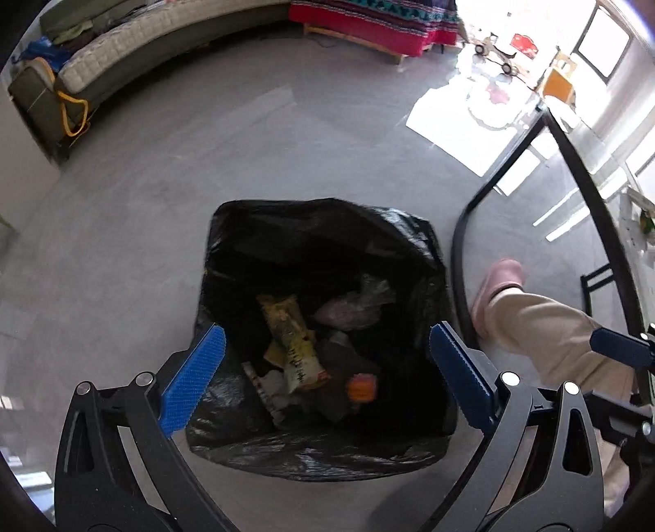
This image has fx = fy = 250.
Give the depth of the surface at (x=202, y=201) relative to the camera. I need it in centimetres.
57.6 cm.

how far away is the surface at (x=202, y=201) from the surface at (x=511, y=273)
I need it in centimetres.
81.0 cm.

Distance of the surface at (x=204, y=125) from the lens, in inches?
27.5 in.

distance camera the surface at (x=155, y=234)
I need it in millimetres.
528 mm.

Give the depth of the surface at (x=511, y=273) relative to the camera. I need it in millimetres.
520 mm.

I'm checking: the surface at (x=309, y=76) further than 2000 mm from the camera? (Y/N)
N.

